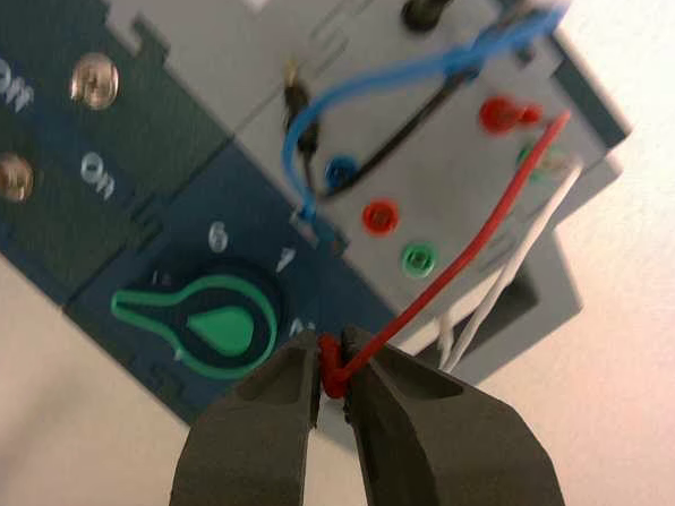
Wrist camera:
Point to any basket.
basket not found
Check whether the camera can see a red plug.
yes
